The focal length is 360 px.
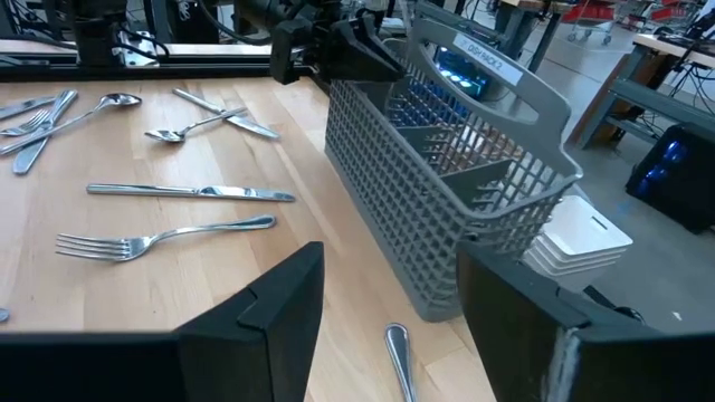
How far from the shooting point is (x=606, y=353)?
51 millimetres

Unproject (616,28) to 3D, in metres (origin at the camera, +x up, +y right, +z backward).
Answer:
(1.920, 2.882, -3.996)

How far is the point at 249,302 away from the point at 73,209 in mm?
395

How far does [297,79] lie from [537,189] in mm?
246

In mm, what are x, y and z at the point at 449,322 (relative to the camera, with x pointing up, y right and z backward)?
(-112, 86, -334)

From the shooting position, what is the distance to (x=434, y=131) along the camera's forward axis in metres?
0.403

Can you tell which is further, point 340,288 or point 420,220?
point 340,288

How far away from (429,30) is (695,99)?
322.4 cm

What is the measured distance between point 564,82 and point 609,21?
2.558ft

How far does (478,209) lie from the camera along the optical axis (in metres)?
0.356

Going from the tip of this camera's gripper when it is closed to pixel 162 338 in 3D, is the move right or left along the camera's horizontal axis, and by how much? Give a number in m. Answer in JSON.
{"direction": "left", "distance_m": 0.029}

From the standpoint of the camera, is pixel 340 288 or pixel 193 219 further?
pixel 193 219

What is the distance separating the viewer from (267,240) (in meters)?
0.375

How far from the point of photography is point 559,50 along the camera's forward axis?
4.475m

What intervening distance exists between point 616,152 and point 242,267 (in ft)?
11.498

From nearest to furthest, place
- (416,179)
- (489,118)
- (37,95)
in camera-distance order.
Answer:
(416,179), (489,118), (37,95)

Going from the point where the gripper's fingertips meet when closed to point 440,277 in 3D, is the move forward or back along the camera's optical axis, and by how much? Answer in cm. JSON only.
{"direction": "forward", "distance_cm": 18.8}

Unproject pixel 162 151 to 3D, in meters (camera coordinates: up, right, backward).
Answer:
(0.064, -0.249, -0.462)

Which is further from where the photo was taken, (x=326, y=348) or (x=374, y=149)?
(x=374, y=149)

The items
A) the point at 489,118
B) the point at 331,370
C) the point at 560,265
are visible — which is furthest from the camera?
the point at 560,265

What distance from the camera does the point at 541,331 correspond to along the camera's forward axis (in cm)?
6.6

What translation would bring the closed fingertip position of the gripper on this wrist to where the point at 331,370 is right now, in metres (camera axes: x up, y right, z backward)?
(-0.113, -0.031, -0.171)

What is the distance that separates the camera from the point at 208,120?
21.02 inches

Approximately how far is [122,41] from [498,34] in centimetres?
354.8

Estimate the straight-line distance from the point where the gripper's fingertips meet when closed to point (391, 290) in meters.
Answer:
0.254

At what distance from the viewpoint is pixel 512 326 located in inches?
2.97

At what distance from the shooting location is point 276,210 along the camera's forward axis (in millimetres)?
413
